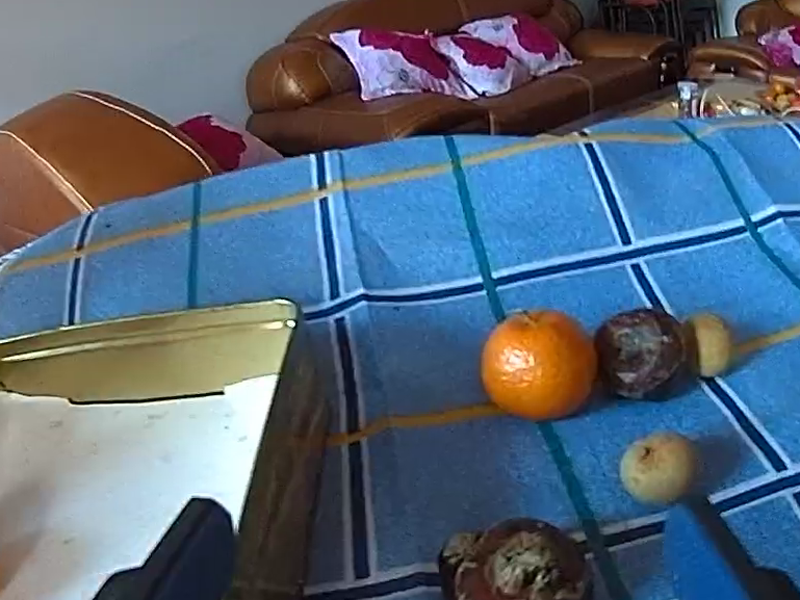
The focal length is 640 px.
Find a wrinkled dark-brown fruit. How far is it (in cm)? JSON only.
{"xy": [640, 345], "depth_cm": 25.1}
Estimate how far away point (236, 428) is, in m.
0.26
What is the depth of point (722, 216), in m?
0.33
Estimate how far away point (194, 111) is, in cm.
234.9
